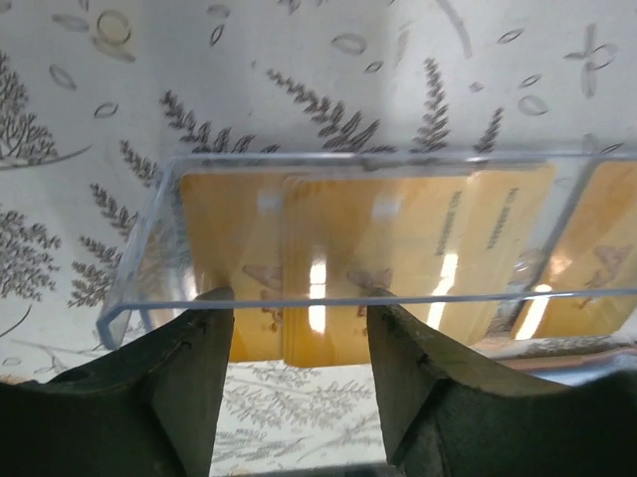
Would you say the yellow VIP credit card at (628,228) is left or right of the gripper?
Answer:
right
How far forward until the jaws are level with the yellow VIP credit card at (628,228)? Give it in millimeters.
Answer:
26 millimeters
